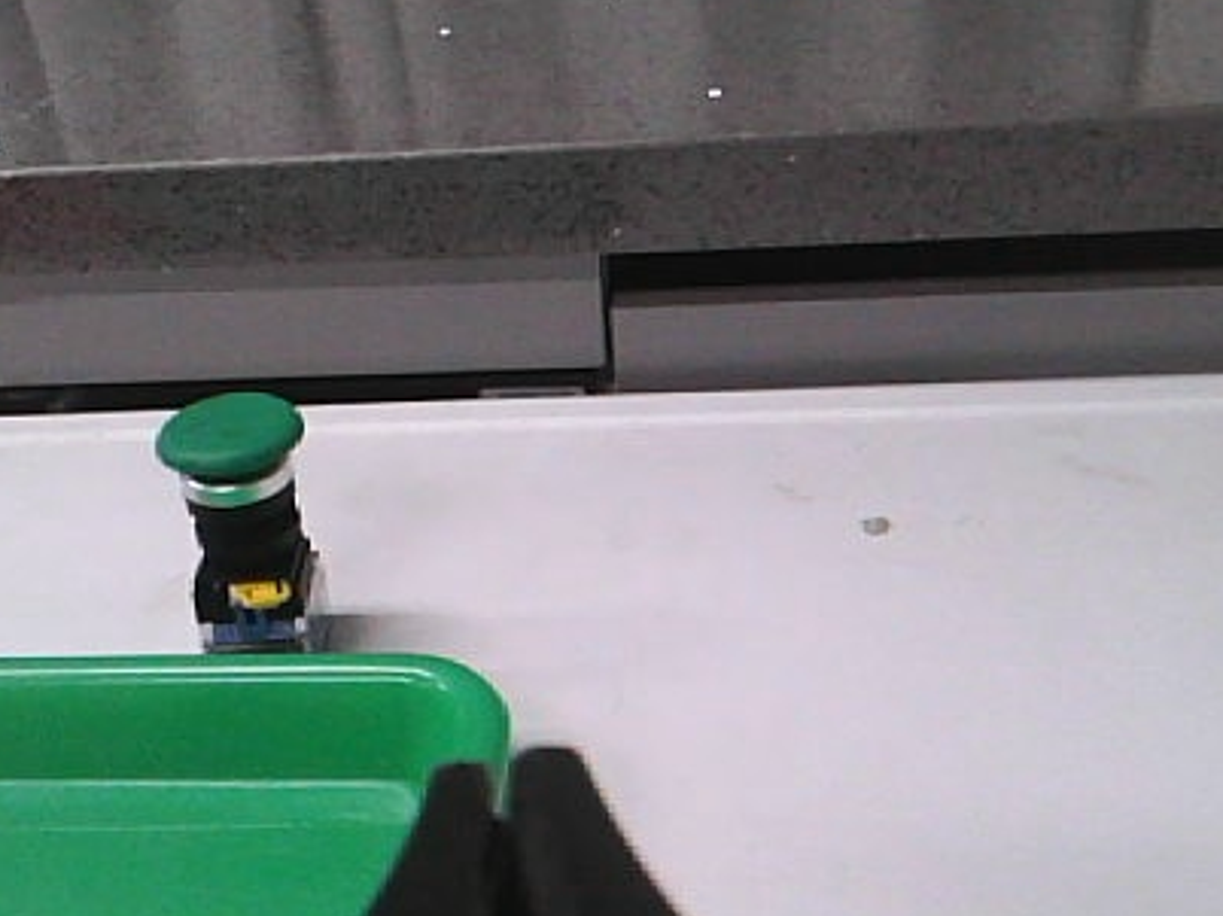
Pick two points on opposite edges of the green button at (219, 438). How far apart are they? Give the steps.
Physical span: about 3.7 cm
Edges: (160, 450), (303, 422)
Apparent span = sqrt((303 - 160)^2 + (450 - 422)^2) = 146 px
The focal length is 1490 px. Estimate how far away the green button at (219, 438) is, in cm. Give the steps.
Depth = focal length * physical span / apparent span = 1490 * 3.7 / 146 = 37.8 cm
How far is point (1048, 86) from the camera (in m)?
0.508
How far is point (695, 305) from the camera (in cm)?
54.4
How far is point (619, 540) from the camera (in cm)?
47.1
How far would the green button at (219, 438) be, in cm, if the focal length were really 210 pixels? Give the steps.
Depth = focal length * physical span / apparent span = 210 * 3.7 / 146 = 5.3 cm
